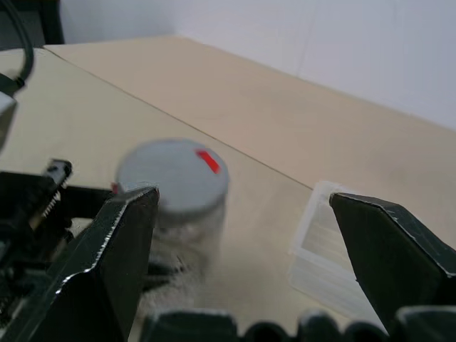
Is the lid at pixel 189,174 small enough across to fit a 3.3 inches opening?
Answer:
Yes
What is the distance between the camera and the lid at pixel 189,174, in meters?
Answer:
0.125 meters or so.
